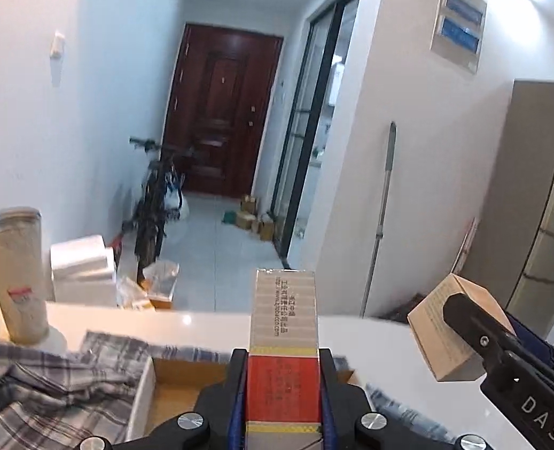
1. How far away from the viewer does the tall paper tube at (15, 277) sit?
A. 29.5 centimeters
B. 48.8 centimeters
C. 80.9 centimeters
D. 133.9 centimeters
A
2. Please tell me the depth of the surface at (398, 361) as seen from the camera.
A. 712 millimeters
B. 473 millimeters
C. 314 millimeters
B
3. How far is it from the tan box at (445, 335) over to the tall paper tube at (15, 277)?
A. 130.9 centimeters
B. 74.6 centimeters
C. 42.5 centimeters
C
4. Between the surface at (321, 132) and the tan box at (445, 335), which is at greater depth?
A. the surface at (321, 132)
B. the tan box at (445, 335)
A
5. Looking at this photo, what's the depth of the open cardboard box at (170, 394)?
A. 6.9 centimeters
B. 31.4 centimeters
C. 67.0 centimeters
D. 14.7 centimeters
B
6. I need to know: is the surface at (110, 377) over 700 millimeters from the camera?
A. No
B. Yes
A
